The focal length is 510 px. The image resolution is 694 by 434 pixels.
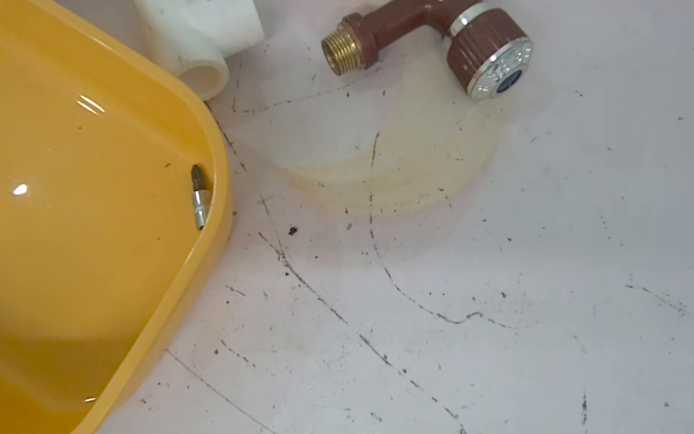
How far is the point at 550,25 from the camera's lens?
0.290 meters

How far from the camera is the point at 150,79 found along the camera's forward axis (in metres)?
0.215

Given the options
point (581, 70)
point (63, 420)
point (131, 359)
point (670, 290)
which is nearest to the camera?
point (131, 359)

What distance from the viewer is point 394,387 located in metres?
0.250

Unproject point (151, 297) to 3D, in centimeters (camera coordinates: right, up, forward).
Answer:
(-9.9, -3.8, 25.5)

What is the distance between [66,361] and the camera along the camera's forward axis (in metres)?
0.248

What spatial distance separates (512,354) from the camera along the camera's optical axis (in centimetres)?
25.3

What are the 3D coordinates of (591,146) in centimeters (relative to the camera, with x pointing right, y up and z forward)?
(13.3, 3.6, 27.6)

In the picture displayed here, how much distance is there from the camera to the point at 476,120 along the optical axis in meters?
0.278

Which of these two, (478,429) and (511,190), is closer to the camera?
(478,429)

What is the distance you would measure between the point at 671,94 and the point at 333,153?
190 millimetres

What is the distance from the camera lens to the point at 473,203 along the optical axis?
0.882ft

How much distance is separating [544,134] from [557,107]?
1.7 centimetres

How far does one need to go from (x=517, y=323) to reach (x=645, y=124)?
126mm

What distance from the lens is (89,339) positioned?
250 millimetres

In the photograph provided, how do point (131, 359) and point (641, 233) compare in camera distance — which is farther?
point (641, 233)

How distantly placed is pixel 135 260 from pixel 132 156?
5.3cm

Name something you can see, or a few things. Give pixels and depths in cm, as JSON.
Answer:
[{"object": "white pipe tee", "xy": [195, 9], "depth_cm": 24.9}, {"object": "brown tap", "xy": [433, 9], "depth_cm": 26.7}]
